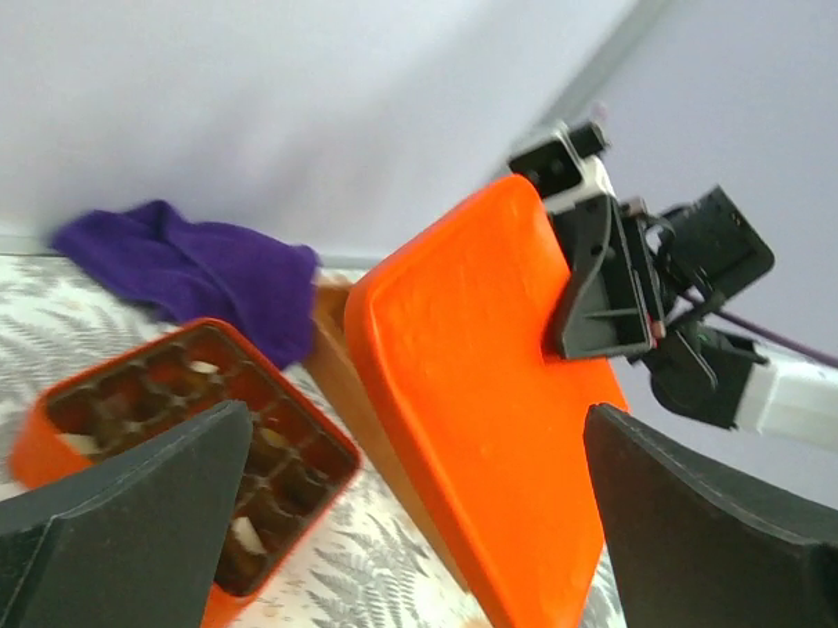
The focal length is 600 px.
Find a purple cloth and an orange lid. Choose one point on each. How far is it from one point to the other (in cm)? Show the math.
Purple cloth: at (209, 269), depth ≈ 57.1 cm
Orange lid: at (481, 404), depth ≈ 25.0 cm
Gap across the image ≈ 25.1 cm
Depth gap = 57.1 - 25.0 = 32.1 cm
Distance = √(gap across the image² + depth gap²) = √(25.1² + 32.1²) = 40.7 cm
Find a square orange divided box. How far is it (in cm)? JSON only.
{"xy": [111, 407], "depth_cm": 40.9}
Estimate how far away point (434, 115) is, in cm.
74.3
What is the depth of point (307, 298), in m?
0.605
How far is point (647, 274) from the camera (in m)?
0.365
